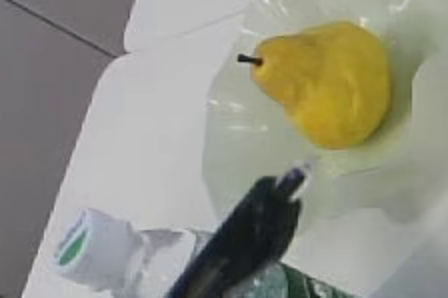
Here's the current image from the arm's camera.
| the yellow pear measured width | 6.8 cm. |
